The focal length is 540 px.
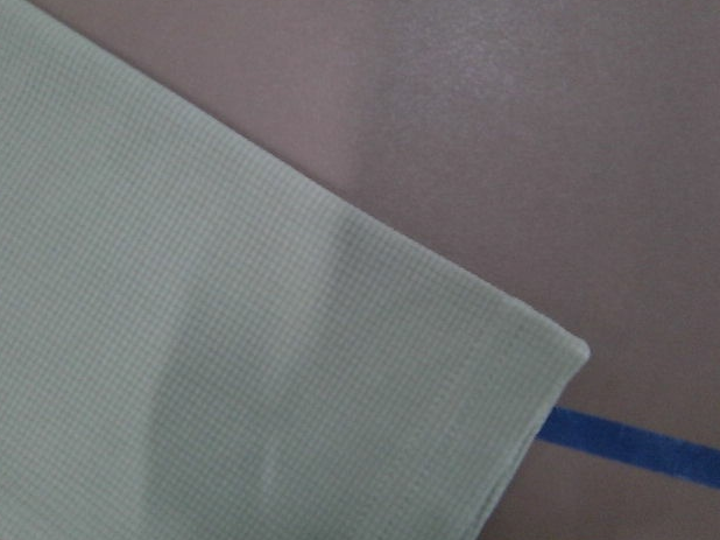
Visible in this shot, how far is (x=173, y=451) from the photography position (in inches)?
5.82

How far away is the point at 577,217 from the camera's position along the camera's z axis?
14.6cm

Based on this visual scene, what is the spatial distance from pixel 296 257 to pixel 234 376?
0.037m

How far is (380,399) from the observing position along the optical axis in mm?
146

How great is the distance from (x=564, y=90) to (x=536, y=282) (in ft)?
0.173

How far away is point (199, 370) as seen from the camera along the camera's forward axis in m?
0.148

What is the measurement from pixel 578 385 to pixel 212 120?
123mm

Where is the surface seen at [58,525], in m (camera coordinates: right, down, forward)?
(-0.084, 0.071, 0.148)

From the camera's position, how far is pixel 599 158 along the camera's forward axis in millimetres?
146

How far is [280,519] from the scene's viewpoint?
0.479ft

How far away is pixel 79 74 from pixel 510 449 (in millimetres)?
158

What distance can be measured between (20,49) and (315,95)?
0.282 feet

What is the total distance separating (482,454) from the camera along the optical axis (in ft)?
0.474

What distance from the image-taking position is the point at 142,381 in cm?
14.9

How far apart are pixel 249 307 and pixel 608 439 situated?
0.337 feet

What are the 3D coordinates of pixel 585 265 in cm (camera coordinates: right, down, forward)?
(6.1, -0.1, 14.5)

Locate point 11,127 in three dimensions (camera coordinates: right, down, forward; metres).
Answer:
(-0.100, -0.041, 0.153)

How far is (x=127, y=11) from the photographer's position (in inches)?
6.02
